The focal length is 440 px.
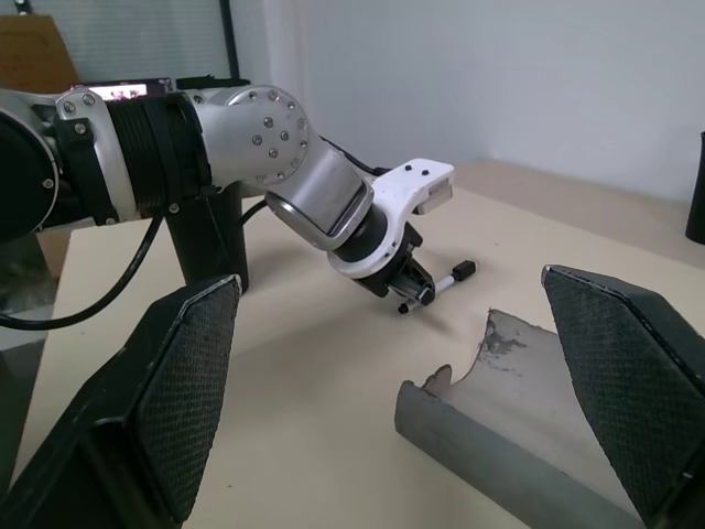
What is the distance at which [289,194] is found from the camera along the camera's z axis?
0.934 ft

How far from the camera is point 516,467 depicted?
0.685ft

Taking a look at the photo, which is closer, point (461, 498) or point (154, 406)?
point (154, 406)

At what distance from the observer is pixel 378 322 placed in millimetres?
366

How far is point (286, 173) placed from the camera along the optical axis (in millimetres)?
277

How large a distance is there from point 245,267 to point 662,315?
368mm

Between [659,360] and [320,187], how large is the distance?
24.4 cm

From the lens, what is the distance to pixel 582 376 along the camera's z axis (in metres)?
0.085

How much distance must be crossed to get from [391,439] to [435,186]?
0.195 m

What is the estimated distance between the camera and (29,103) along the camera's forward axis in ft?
0.665

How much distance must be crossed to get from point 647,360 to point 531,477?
16.7 centimetres

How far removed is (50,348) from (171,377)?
36.1 cm

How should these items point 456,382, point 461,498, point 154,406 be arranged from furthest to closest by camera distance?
point 456,382 > point 461,498 > point 154,406

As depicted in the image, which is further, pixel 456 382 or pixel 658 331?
pixel 456 382

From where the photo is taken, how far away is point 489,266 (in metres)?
0.453

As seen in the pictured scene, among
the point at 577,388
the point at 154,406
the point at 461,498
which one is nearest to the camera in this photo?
the point at 154,406

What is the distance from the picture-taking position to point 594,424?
0.265 ft

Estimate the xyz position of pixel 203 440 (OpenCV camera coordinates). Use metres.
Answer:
(-0.025, 0.031, 0.075)

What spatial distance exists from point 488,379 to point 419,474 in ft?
0.305

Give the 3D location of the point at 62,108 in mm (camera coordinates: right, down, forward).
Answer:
(-136, -74, 204)

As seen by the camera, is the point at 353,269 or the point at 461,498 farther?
the point at 353,269

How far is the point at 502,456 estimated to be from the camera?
0.697 feet

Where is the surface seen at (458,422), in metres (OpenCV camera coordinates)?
(0.058, 0.082, 0.225)
